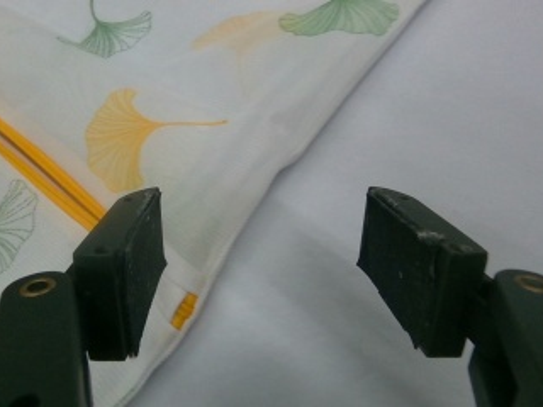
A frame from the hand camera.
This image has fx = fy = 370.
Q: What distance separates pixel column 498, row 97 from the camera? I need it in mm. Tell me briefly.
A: About 156 mm.
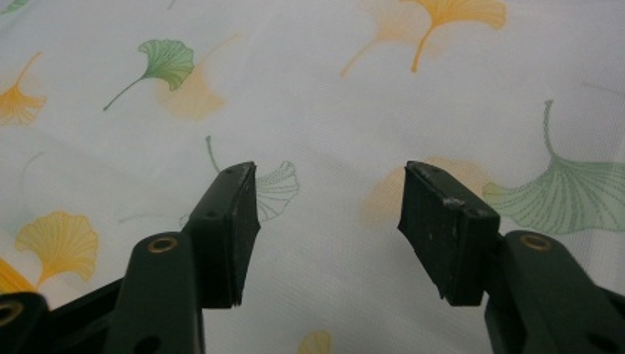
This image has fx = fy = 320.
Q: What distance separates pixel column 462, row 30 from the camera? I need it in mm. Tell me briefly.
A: About 162 mm.
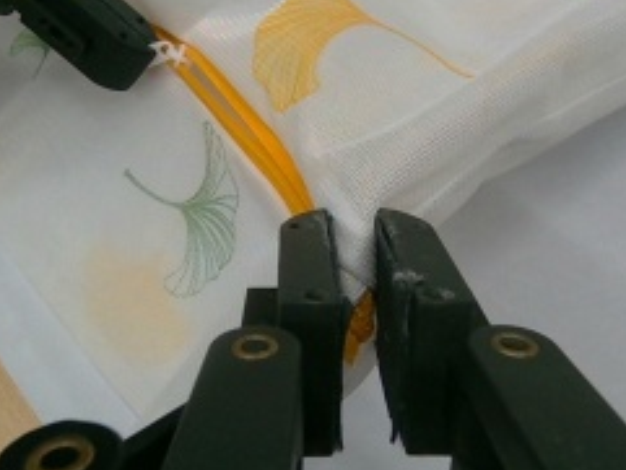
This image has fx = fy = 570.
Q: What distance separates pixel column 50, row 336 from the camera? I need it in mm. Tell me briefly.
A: About 197 mm.
